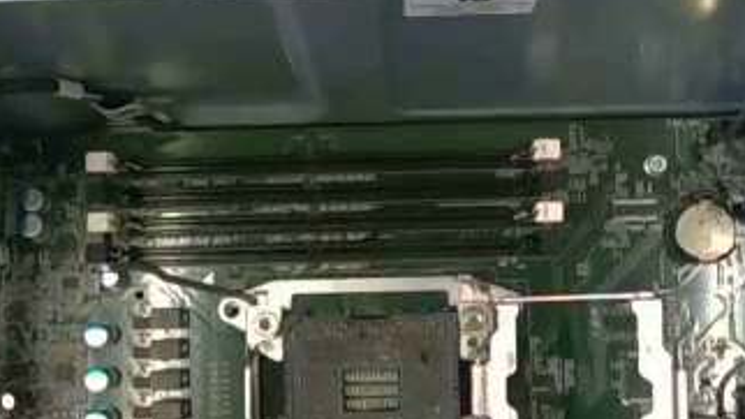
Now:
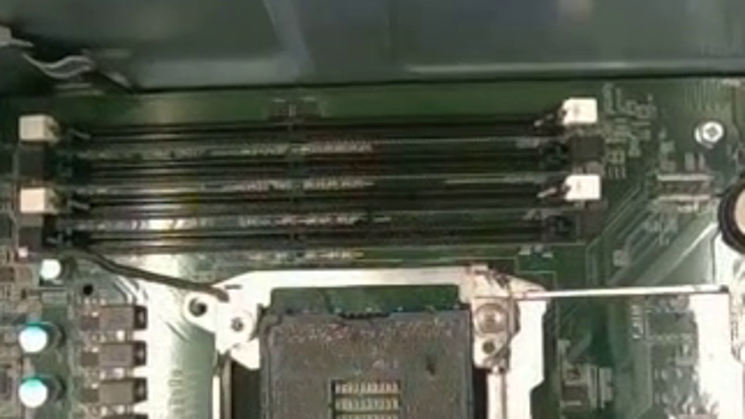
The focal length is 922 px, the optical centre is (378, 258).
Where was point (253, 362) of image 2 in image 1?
[277, 355]
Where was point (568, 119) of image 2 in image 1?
[537, 155]
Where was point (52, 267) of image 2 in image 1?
[110, 277]
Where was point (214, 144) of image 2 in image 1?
[244, 174]
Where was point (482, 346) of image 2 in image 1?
[467, 341]
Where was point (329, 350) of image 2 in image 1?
[341, 345]
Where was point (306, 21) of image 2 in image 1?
[323, 81]
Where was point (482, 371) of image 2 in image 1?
[467, 362]
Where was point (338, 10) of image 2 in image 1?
[350, 73]
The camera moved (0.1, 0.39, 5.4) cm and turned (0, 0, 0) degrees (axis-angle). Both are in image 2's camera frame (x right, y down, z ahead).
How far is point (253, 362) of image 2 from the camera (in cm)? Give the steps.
Same point in image 1: (277, 355)
Lens distortion: small
Corrected for the turn = (277, 355) rotated by (0, 0, 0) degrees = (277, 355)
Shift in x = 277 - 253 = 24 px
Pixels from centre = 277 - 378 = -101 px
Depth = (focal length * move right - pixels from centre * move ahead) / shift = (922 * 0.1 - (-101) * 5.4) / 24 = (92.2 - (-545.4)) / 24 = 637.6 / 24 = 26.6 cm
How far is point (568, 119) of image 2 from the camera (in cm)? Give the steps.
Same point in image 1: (537, 155)
Lens distortion: small
Corrected for the turn = (537, 155) rotated by (0, 0, 0) degrees = (537, 155)
Shift in y = 155 - 119 = 36 px
Pixels from centre = 155 - 258 = -103 px
Depth = (focal length * move down - pixels from centre * move ahead) / shift = (922 * 0.39 - (-103) * 5.4) / 36 = (359.58 - (-556.2)) / 36 = 915.78 / 36 = 25.4 cm
